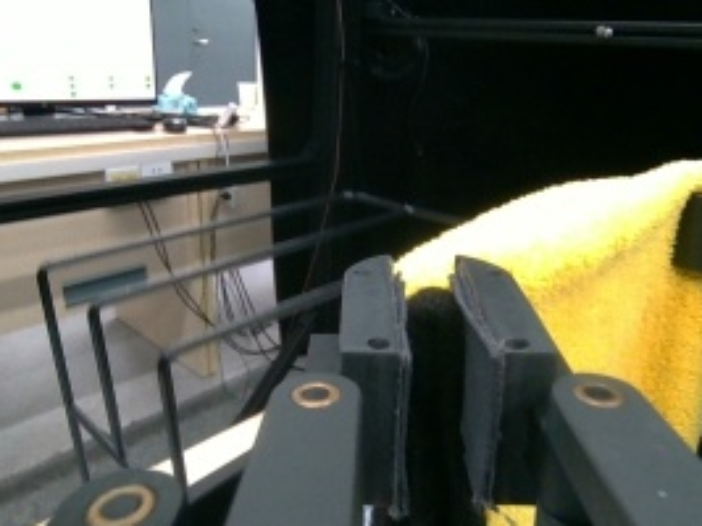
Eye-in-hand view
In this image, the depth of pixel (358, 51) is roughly 1.36 m.
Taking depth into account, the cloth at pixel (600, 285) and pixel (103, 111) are 1.72 m apart.
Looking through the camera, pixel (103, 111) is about 1.63 m away.
